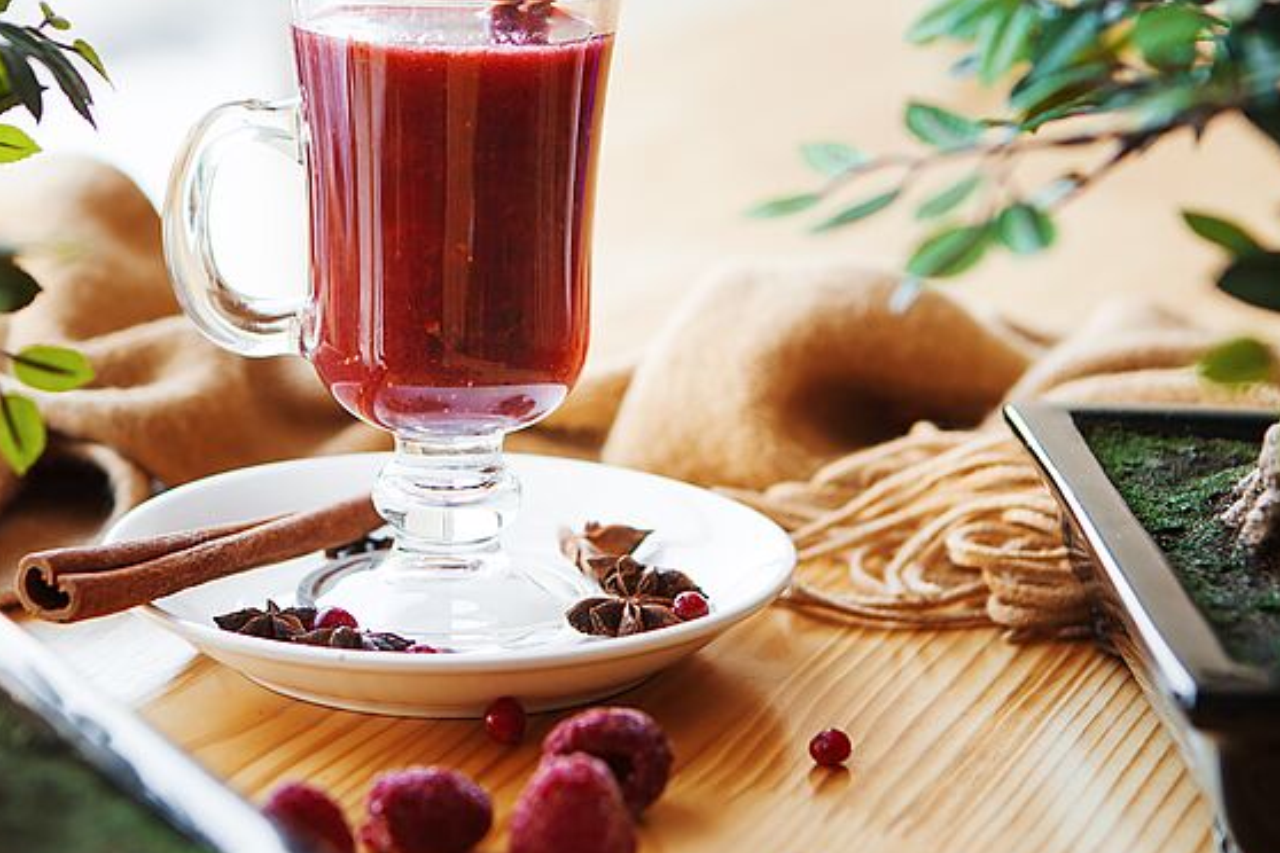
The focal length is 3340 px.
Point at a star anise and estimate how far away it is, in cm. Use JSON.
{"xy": [306, 629], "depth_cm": 71.3}
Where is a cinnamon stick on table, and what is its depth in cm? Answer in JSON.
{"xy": [177, 562], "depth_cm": 73.5}
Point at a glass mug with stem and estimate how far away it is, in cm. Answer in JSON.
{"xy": [425, 264], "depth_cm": 72.1}
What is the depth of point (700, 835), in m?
0.650
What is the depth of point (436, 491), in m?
0.739
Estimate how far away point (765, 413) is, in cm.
86.2
